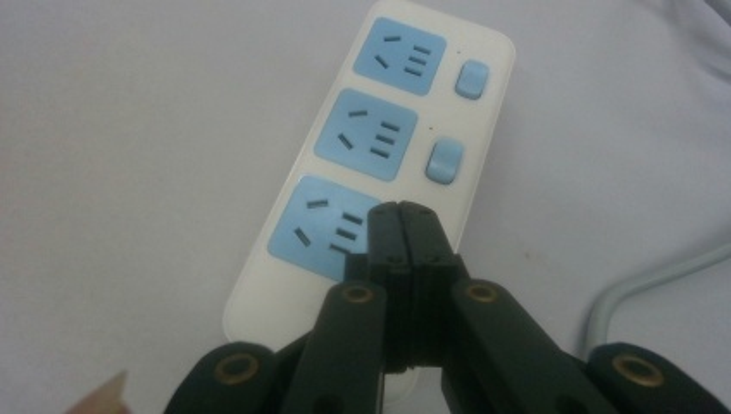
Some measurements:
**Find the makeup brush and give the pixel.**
Not found

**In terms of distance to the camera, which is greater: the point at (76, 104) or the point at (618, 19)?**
The point at (618, 19)

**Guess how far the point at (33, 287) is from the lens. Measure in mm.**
152 mm

